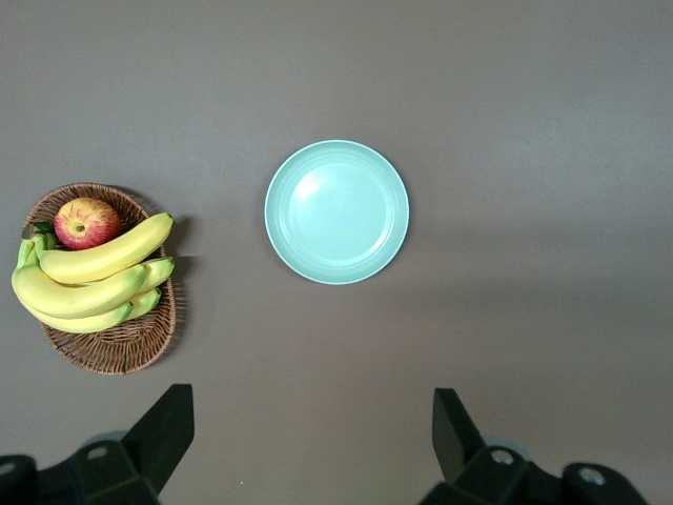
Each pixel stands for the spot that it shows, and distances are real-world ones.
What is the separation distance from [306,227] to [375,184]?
0.376 feet

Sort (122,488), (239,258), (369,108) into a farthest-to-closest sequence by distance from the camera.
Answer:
(239,258) → (369,108) → (122,488)

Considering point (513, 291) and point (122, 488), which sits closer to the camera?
point (122, 488)

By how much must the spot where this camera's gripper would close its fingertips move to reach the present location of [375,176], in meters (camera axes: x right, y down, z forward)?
(0.060, -0.174, 0.398)

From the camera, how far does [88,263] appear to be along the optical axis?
0.512 metres

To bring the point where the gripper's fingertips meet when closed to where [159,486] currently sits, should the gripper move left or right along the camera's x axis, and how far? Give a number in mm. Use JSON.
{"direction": "left", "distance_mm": 46}

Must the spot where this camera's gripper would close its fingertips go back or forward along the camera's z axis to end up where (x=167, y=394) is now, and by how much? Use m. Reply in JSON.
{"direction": "back", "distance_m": 0.024}

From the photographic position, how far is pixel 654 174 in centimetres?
56.6

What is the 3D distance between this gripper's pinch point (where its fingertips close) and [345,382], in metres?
0.478

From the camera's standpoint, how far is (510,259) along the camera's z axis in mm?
589

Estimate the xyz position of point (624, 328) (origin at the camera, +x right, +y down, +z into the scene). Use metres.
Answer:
(0.424, 0.107, 0.602)

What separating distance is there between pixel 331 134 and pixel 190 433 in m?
0.480

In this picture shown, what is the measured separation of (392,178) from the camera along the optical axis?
21.81 inches

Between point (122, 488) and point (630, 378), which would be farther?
point (630, 378)

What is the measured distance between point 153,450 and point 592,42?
672 mm

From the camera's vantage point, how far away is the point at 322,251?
58.4 cm

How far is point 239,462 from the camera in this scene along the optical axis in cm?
65.1

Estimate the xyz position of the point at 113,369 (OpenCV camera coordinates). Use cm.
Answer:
(-33.4, 16.6, 59.7)

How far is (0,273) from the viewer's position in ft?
1.991

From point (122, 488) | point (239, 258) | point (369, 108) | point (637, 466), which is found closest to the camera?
point (122, 488)

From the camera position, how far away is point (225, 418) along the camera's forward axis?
0.638m

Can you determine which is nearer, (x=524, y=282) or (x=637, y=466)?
(x=524, y=282)

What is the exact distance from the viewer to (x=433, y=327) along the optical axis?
607 millimetres

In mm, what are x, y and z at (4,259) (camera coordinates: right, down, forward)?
(-500, 3, 603)

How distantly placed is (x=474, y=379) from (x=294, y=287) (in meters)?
0.307

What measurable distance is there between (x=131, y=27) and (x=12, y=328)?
1.580ft

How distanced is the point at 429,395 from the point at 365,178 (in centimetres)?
34.2
